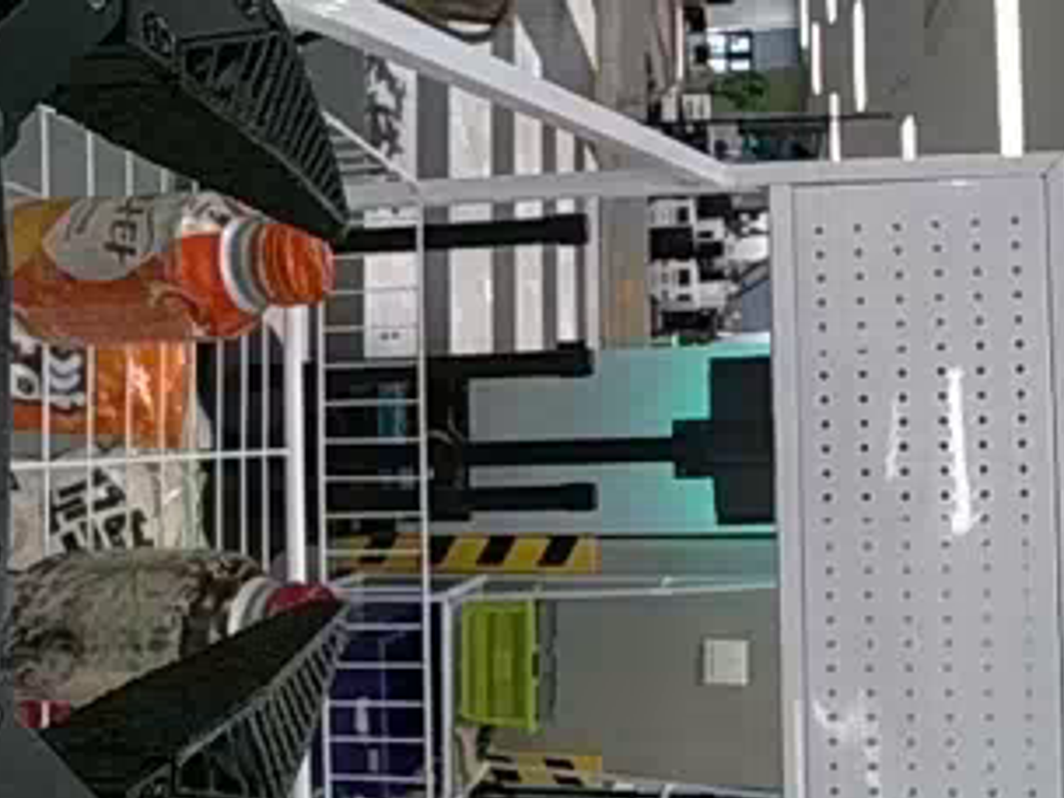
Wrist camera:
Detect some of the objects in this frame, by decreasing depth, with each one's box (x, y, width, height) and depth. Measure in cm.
green plastic crate: [458, 602, 81, 130], 187.4 cm
orange snack bag: [10, 322, 186, 126], 50.3 cm
orange juice bottle: [10, 192, 322, 154], 30.6 cm

